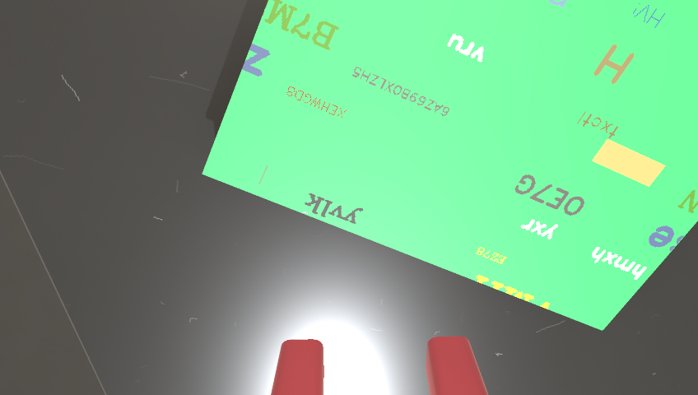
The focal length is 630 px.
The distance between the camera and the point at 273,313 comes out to 23 cm.
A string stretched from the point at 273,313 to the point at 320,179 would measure 7 cm.
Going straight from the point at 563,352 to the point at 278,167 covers 13 cm.
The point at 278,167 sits 19 cm from the camera.
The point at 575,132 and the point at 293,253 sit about 10 cm from each other.
